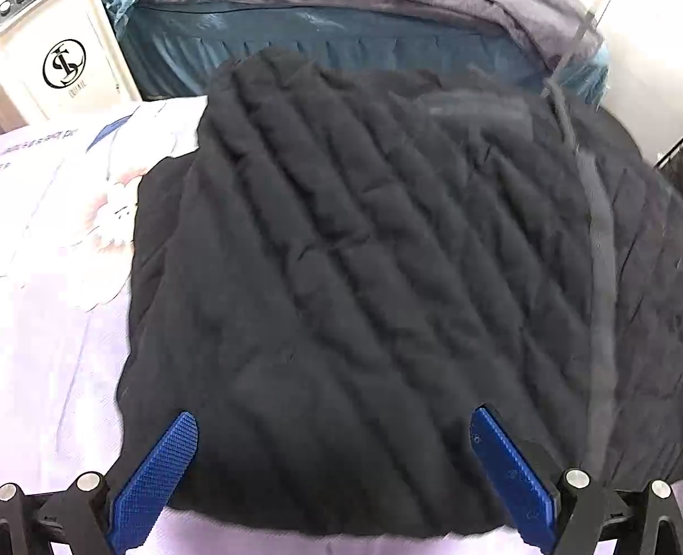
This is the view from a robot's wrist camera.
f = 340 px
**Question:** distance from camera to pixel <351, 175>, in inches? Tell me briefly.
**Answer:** The depth of pixel <351, 175> is 6.8 inches.

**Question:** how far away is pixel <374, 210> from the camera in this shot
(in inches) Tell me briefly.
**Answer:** Pixel <374, 210> has a depth from the camera of 6.6 inches.

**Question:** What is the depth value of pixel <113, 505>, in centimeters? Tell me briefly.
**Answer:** Pixel <113, 505> lies at roughly 5.2 centimeters from the camera.

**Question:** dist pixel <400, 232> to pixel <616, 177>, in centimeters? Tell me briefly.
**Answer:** Pixel <616, 177> lies at a distance from pixel <400, 232> of about 16.7 centimeters.

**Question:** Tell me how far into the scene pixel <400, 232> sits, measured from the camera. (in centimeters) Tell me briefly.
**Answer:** The camera sees pixel <400, 232> at a depth of 16.4 centimeters.

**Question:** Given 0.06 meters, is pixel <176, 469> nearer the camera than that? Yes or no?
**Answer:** No

